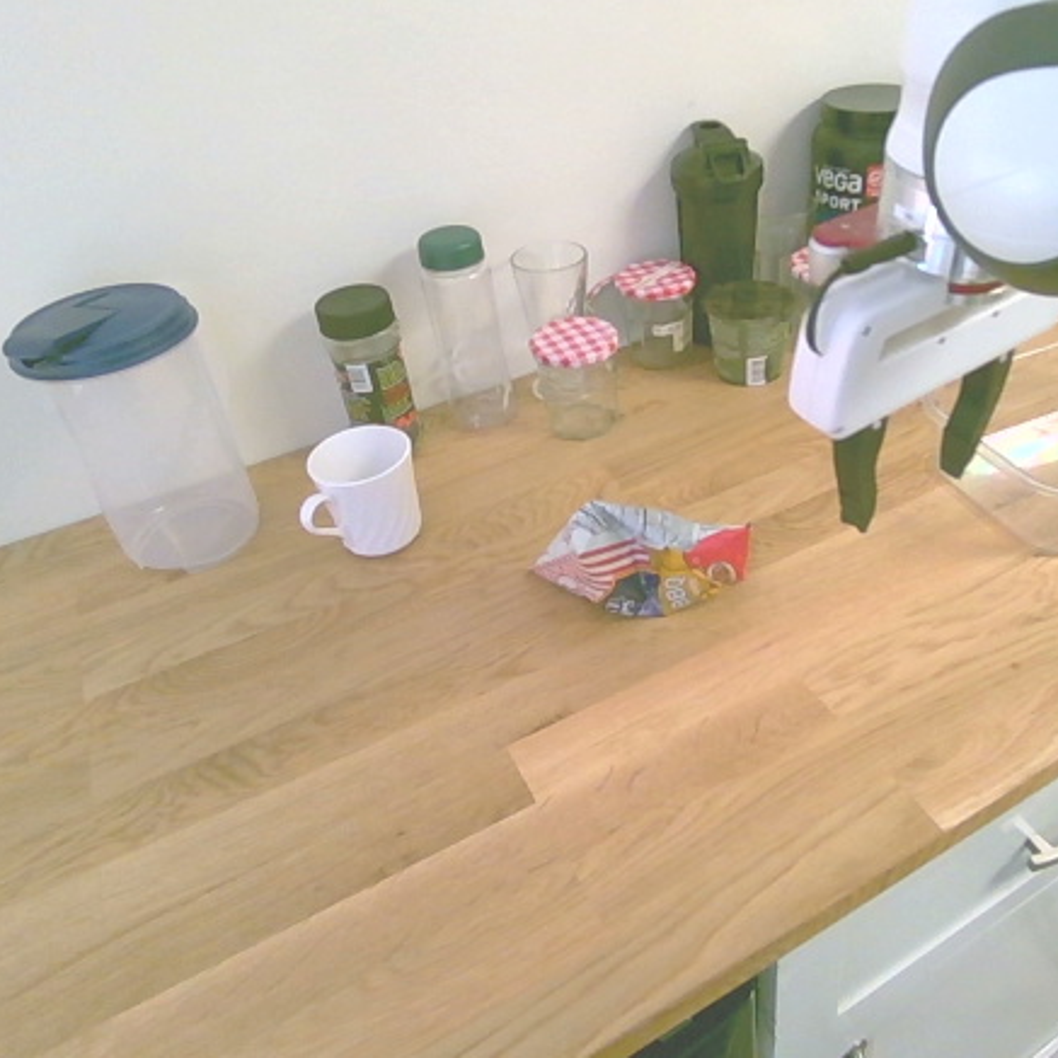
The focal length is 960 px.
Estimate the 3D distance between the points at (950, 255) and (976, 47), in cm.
14.1
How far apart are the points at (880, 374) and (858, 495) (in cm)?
9.7
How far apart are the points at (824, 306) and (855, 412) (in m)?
0.064
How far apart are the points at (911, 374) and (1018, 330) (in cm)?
8.7
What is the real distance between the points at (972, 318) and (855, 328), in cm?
9.2
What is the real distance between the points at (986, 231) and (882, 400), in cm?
17.0
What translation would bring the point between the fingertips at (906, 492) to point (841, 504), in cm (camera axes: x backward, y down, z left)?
2.1, 0.7, 4.5
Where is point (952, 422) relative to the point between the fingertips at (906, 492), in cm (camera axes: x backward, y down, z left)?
0.1, -4.4, -2.9
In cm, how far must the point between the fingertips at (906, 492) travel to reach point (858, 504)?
5.5
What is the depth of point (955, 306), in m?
0.498
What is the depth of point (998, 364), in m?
0.564
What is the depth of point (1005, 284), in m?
0.486
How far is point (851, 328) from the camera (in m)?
0.454
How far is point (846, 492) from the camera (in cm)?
57.0
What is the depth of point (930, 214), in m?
0.450
